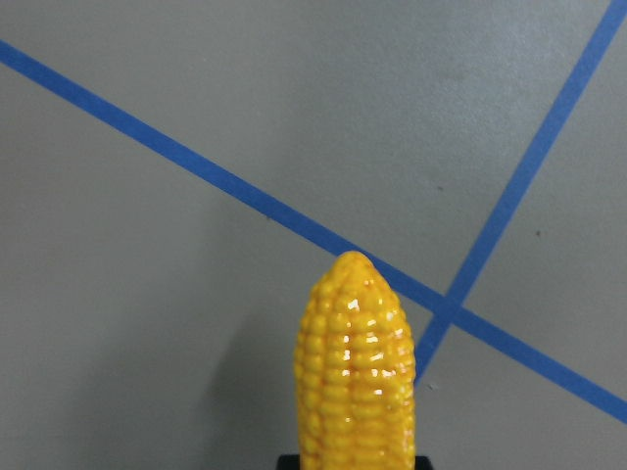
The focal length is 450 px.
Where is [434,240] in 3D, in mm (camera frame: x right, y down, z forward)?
(61, 4, 230)

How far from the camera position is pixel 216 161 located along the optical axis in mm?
231

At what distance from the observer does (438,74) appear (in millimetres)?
231

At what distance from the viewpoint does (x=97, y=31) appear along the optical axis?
23.3 centimetres

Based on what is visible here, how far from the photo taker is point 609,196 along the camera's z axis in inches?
9.01

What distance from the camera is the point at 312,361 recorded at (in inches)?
5.00

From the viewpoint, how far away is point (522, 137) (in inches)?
9.06

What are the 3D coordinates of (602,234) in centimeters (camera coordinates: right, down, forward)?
(14.6, 0.1, 22.9)

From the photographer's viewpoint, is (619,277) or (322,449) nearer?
(322,449)

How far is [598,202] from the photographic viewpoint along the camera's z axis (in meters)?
0.23

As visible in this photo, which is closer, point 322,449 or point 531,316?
point 322,449

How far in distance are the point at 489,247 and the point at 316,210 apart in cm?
9.0

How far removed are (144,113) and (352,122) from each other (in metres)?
0.11

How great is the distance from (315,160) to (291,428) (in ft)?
0.45

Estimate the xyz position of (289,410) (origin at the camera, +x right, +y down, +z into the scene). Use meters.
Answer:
(-0.012, 0.090, 0.230)

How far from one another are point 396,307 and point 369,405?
2.8cm

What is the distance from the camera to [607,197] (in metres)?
0.23

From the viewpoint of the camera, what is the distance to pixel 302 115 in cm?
23.1

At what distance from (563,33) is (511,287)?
0.13 metres

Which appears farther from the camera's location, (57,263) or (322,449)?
(57,263)

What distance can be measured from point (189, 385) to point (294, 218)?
100mm
